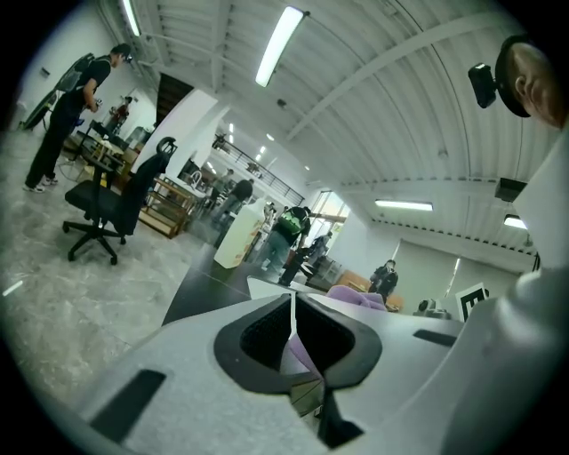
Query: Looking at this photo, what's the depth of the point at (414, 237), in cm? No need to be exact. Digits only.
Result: 296
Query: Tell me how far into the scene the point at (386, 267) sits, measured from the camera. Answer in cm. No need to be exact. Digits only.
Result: 226
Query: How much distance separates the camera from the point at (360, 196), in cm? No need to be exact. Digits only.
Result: 342
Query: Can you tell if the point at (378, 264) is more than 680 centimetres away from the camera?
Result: no
